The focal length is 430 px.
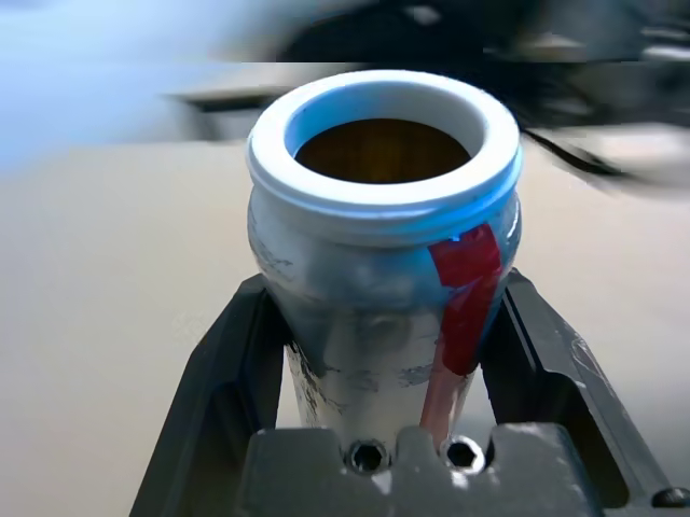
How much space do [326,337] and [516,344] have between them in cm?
4.0

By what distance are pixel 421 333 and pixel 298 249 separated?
3.1 cm

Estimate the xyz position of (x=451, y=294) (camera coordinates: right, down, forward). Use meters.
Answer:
(0.020, 0.006, 0.082)

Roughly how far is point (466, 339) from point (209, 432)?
0.06m

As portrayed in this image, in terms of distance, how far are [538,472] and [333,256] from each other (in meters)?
0.04

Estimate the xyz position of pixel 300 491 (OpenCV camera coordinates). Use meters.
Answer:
(-0.006, 0.033, 0.060)

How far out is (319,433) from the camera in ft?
0.22

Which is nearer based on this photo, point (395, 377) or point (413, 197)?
point (413, 197)

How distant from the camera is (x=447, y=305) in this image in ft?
0.28

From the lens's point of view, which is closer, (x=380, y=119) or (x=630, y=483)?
(x=630, y=483)

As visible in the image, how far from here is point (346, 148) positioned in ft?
0.35

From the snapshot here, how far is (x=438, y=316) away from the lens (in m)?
0.09

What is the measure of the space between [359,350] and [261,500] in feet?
0.12

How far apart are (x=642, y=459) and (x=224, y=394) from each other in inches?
2.85

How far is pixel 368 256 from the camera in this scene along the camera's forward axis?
0.245 ft

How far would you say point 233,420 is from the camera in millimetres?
87

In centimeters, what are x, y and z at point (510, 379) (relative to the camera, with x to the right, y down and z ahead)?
(3.7, 2.6, 9.5)

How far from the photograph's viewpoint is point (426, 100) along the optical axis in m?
0.10

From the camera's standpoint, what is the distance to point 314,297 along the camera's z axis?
0.08 meters

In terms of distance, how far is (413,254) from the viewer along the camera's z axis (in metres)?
0.07
